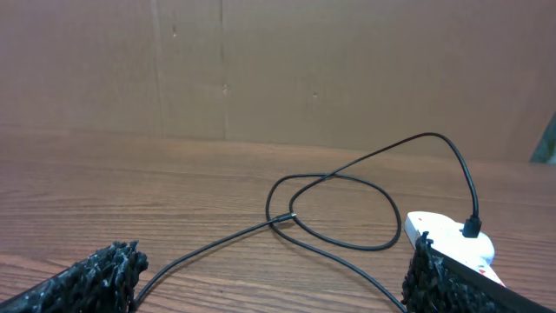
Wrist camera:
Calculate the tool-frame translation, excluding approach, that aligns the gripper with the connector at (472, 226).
199 millimeters to the right, then 112 millimeters down

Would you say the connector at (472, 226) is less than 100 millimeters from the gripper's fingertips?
no

